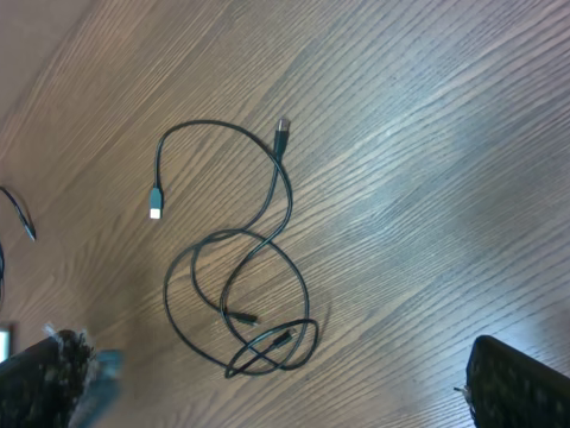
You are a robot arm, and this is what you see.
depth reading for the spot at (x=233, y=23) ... 45.0 centimetres
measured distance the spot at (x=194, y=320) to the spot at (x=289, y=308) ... 14.4 centimetres
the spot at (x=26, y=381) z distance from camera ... 7.1 centimetres
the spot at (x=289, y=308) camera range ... 47.1 centimetres
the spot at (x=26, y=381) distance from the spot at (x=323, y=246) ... 38.5 centimetres
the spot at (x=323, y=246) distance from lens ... 44.5 centimetres
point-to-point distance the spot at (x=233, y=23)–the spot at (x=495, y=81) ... 29.1 centimetres
